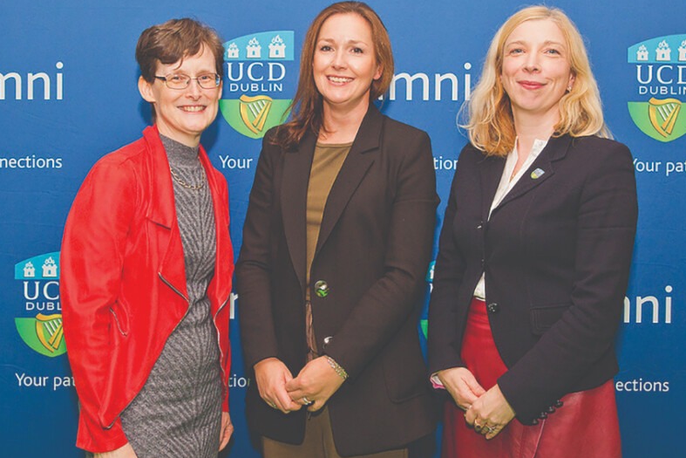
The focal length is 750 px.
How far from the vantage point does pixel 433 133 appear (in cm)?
260

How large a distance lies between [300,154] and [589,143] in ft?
2.44

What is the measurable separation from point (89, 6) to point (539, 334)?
1.82m

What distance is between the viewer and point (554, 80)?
1.93 m

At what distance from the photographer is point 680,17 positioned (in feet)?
8.36

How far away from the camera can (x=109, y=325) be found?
5.88ft

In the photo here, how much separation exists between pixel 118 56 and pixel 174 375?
48.9 inches

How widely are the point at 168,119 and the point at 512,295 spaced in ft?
3.24

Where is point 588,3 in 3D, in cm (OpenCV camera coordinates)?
(83, -76, 254)

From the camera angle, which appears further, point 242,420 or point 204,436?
point 242,420

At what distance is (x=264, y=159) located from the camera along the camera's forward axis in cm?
209

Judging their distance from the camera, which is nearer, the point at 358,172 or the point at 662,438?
the point at 358,172

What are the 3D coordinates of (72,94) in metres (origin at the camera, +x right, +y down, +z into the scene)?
(-0.93, -0.46, 2.57)

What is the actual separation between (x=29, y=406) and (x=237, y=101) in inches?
51.6

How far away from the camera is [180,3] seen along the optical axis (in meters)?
2.55

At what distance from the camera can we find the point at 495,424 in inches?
73.4

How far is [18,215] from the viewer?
2599 mm

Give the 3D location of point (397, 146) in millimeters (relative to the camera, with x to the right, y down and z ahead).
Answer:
(143, -216, 1963)

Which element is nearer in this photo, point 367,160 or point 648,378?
point 367,160

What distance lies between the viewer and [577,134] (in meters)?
1.91

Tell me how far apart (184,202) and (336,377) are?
1.92 ft
